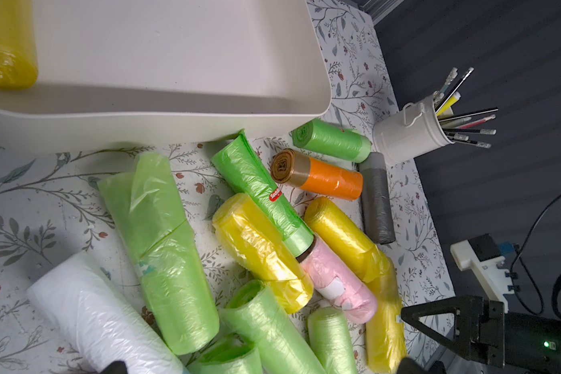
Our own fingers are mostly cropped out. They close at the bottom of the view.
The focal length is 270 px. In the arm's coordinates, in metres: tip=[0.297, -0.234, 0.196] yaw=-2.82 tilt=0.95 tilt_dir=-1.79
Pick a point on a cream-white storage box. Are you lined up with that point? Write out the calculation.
Cream-white storage box: pixel (125, 124)
Where the gripper would land, going straight down: (150, 340)
Gap right in the image: about -0.042 m
Gap up in the image: about 0.143 m
Image right, in the arm's axes = (cos(yaw), sin(yaw)) = (cos(-2.82), sin(-2.82)) = (-0.949, -0.316)
Image up, in the arm's axes = (-sin(yaw), cos(yaw)) = (0.316, -0.949)
Move = gap right * image right + gap up * image up = -0.042 * (-0.949, -0.316) + 0.143 * (0.316, -0.949) = (0.085, -0.122) m
Goal = tip + move = (0.297, -0.234) + (0.085, -0.122) = (0.382, -0.356) m
Distance to move = sqrt(0.085^2 + (-0.122)^2) = 0.149 m
Lined up (within 0.02 m)? 0.149 >= 0.02, so no
